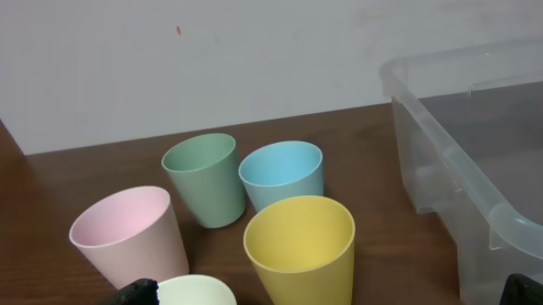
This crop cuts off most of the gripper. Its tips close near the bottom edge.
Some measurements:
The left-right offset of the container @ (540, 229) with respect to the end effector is 9.3 cm right.
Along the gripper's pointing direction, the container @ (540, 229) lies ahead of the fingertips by 5.3 cm.
